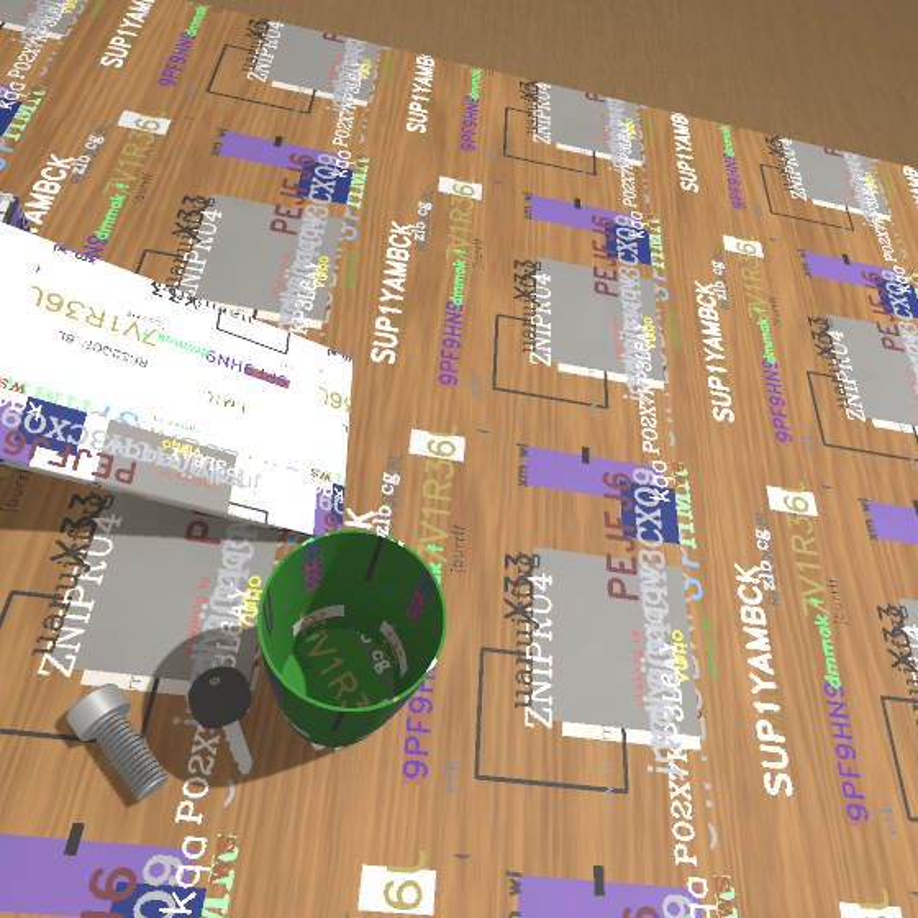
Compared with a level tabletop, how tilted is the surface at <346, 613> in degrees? About 85 degrees.
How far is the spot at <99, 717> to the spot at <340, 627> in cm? About 9.0cm.
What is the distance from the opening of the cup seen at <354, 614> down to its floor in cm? About 8.3cm.
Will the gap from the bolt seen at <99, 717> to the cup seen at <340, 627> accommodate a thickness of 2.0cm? Yes.
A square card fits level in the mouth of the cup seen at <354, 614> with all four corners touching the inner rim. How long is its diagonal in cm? About 5.3cm.
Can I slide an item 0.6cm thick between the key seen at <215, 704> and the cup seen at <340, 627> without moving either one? Yes.
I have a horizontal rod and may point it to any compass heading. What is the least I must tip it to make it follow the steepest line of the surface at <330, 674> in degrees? About 0 degrees.
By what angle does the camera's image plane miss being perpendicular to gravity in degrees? About 32 degrees.
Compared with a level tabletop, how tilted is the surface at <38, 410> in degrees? About 24 degrees.
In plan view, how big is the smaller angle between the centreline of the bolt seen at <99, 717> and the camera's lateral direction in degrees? About 47 degrees.
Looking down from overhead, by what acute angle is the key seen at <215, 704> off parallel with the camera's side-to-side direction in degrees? About 43 degrees.
